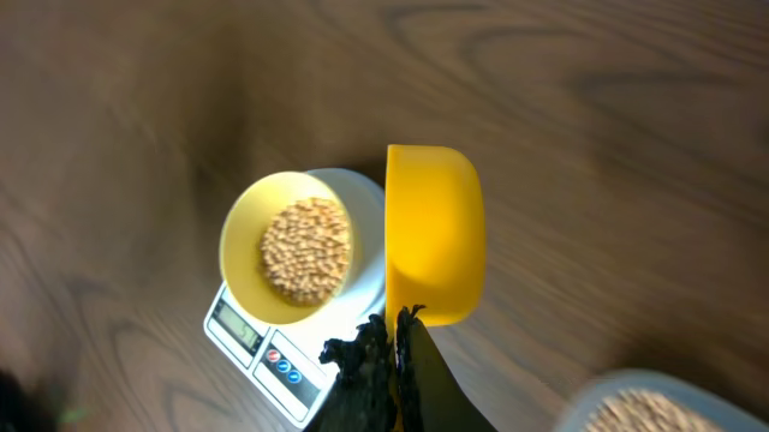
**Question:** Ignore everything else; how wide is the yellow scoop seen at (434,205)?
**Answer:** ~3.0 cm.

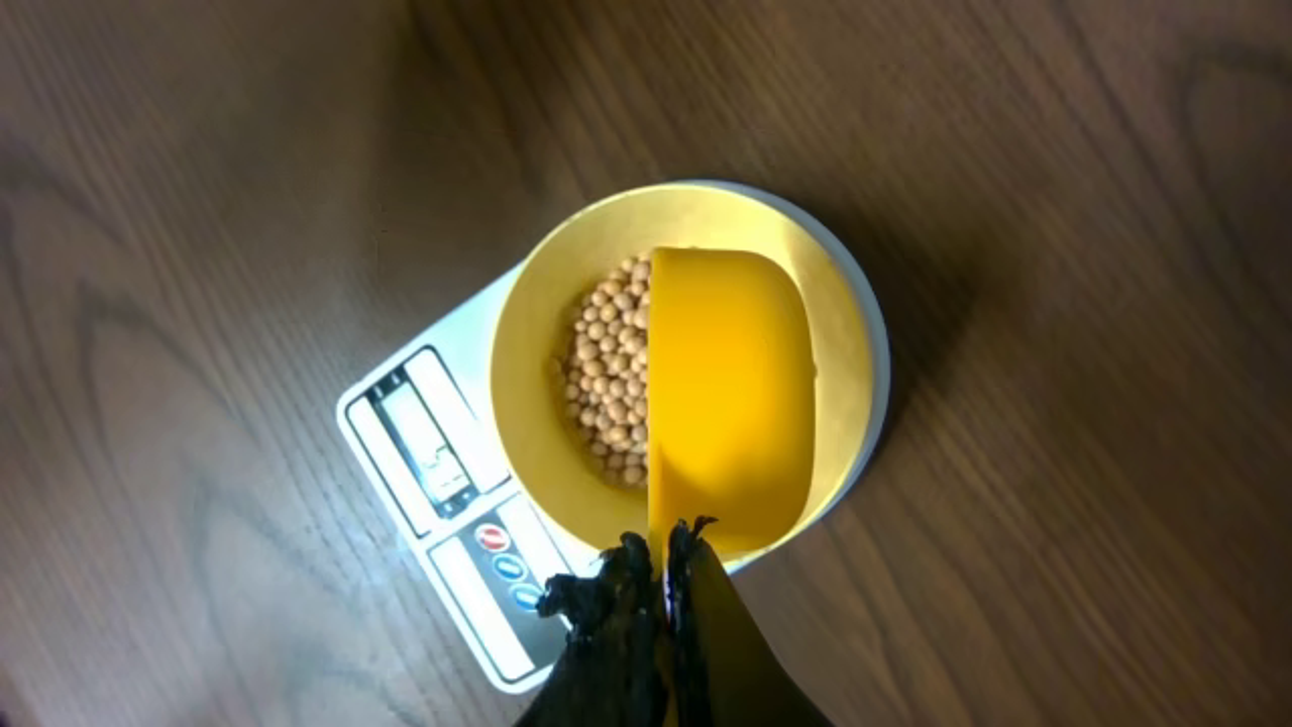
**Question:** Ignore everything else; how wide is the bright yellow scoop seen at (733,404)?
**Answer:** ~2.9 cm.

